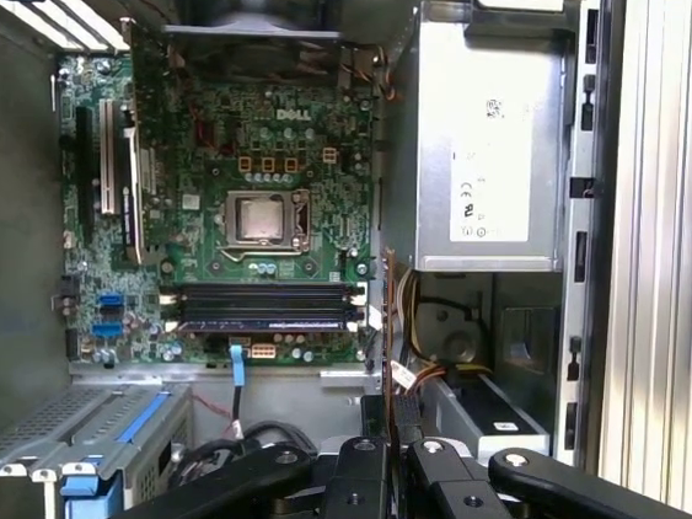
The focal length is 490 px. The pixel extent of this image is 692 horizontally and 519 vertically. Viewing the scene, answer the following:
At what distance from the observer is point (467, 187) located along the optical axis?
0.843 feet

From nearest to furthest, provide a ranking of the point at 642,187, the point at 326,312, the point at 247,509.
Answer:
the point at 247,509
the point at 642,187
the point at 326,312

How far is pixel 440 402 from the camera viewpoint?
350 millimetres

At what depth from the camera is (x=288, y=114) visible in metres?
0.39

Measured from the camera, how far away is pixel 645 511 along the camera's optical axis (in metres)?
0.09

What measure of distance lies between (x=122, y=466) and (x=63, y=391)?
147mm

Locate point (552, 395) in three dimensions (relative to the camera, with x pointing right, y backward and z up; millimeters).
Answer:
(115, -269, -76)

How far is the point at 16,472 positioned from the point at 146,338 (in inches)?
5.88

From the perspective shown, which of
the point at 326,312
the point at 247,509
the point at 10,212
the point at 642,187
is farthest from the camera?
the point at 326,312

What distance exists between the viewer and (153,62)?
343 millimetres

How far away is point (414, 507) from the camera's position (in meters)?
0.11

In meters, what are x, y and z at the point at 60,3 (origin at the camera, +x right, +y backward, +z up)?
(-0.169, -0.287, 0.152)

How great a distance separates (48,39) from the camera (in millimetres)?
351

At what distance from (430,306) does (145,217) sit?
0.24 m

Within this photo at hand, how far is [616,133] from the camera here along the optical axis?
0.808ft

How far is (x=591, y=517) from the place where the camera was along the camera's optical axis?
0.298 ft

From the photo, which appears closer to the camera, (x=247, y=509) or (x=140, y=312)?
(x=247, y=509)

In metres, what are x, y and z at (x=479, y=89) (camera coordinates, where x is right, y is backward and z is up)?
(0.070, -0.253, 0.089)

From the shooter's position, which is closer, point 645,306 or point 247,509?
point 247,509

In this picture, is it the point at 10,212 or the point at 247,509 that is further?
the point at 10,212

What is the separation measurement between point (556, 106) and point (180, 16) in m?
0.20

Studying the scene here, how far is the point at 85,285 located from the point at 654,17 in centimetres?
49.7

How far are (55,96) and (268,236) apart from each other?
0.640 ft
